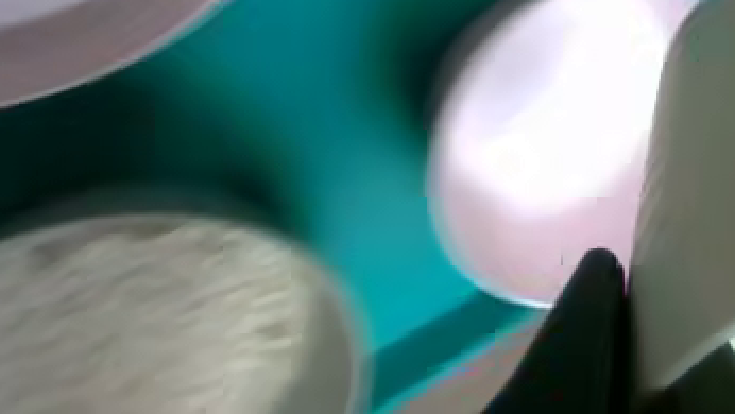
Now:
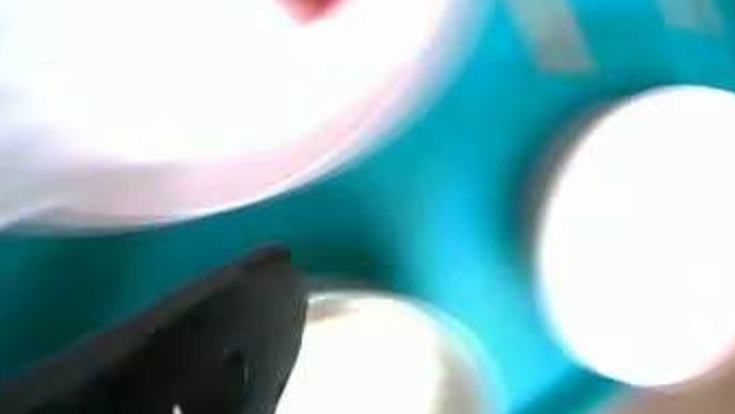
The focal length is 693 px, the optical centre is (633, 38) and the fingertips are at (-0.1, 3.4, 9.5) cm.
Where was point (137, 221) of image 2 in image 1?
out of view
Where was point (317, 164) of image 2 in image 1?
[147, 47]
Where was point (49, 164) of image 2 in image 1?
out of view
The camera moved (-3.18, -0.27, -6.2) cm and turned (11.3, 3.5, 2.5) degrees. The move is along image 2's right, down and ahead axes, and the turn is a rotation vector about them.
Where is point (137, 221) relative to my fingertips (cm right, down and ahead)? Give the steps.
Match in image 1: out of view, so can't triangulate
Depth by eye: about 20.3 cm
Right of the camera: about -14.8 cm
Down from the camera: about 5.5 cm
Offset = (right, down, depth) - fingertips = (-14.8, 5.5, 20.3) - (-0.1, 3.4, 9.5) = (-14.7, 2.1, 10.8) cm
Between the fingers? no
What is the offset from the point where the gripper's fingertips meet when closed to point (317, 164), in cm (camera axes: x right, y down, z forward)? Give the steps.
Match in image 1: (147, 47)
Lens distortion: small
Corrected for the turn = (147, 47) rotated by (-11.3, -3.5, -2.5) degrees = (71, 214)
Disparity in x = 71 - 317 = -246 px
Pixels from centre = 71 - 633 = -562 px
Depth = (focal length * move right - pixels from centre * move ahead) / disparity = (693 * (-3.18) - (-562) * (-6.2)) / (-246) = (-2203.74 - 3484.4) / (-246) = -5688.14 / (-246) = 23.1 cm
Right of the camera = (x - centre x) * depth / focal length = (317 - 633) * 23.1 / 693 = -10.5 cm
Down from the camera = (y - centre y) * depth / focal length = (164 - 38) * 23.1 / 693 = 4.2 cm
Offset = (right, down, depth) - fingertips = (-10.5, 4.2, 23.1) - (-0.1, 3.4, 9.5) = (-10.4, 0.8, 13.6) cm
Between the fingers? no
